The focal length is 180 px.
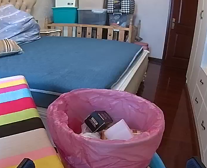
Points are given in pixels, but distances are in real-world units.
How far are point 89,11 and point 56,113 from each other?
3283 mm

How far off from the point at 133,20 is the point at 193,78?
233.2 centimetres

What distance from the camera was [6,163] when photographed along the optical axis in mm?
251

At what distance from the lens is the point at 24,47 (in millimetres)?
1796

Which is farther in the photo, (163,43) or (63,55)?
(163,43)

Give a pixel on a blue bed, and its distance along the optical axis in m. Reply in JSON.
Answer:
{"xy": [51, 61], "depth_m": 1.265}

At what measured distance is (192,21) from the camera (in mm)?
3300

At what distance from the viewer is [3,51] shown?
4.556ft

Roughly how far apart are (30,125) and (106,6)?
325.3cm

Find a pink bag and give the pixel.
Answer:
[106, 139]

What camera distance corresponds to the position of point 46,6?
3421 mm

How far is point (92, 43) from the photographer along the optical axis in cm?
203.6

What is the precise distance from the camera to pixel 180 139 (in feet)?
4.953

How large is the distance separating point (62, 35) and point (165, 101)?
2471 millimetres

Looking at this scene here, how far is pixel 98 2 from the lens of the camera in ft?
10.431

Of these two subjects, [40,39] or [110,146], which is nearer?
[110,146]

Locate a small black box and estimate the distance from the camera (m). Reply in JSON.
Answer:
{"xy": [99, 120], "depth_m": 0.426}

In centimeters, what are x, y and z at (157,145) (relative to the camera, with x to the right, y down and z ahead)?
(10.2, 11.5, 32.1)

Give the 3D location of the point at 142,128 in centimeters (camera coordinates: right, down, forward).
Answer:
(9.8, 11.0, 44.2)

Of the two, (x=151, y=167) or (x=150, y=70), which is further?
(x=150, y=70)
